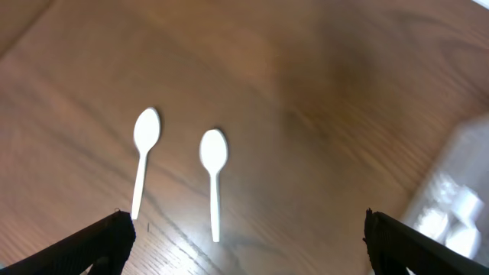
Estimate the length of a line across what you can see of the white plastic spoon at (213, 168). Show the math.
True size ≈ 17.0 cm
Edges: (213, 129), (213, 241)
Size in the image = 241 - 129 = 112 px
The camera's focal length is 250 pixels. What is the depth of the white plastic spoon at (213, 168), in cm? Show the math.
Depth = focal length · true size / size in the image = 250 · 17.0 / 112 = 37.9 cm
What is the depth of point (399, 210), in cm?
37.1
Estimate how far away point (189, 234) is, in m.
0.374
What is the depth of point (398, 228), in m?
0.076
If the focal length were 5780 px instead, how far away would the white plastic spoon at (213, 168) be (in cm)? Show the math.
Depth = focal length · true size / size in the image = 5780 · 17.0 / 112 = 877.3 cm
